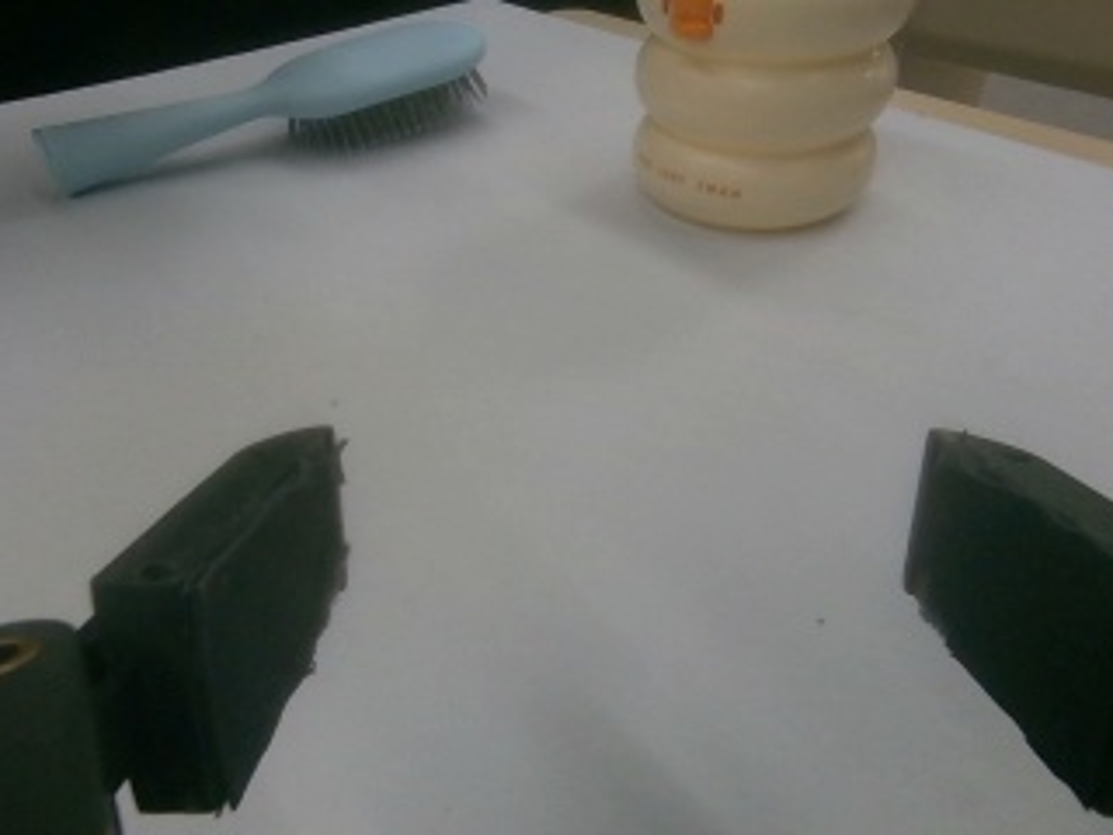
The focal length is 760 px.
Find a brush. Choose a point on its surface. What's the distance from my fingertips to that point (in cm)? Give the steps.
Where the fingertips would meet: pixel (618, 461), depth ≈ 11.2 cm
Brush: pixel (377, 85), depth ≈ 37.1 cm
Ahead = object depth - fingertip depth = 37.1 - 11.2 = 25.9 cm
Right of the fingertips ≈ -9.8 cm
Down from the fingertips ≈ -17.0 cm
Total distance = √(ahead² + right² + down²) = √(25.9² + (-9.8)² + (-17.0)²) = 32.5 cm
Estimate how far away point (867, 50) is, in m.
0.27
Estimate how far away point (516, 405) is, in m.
0.23
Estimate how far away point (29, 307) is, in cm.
28.4
